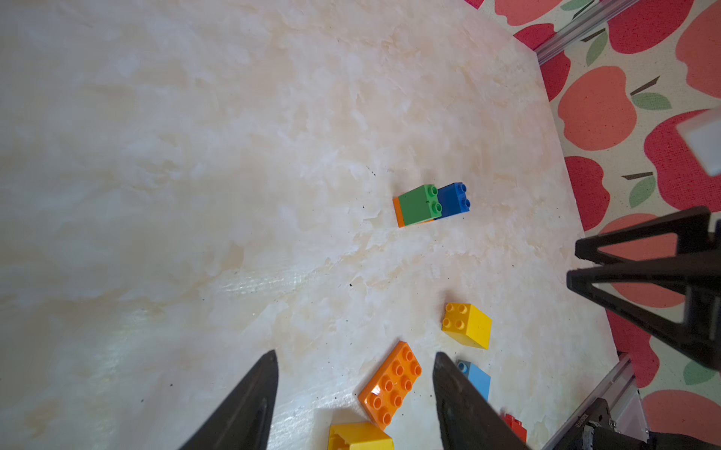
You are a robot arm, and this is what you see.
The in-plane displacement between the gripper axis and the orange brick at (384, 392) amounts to 25 millimeters to the right and 136 millimeters down.
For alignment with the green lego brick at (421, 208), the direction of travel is right.
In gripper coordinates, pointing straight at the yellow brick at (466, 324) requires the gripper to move down.
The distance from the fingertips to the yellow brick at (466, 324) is 211 millimeters.
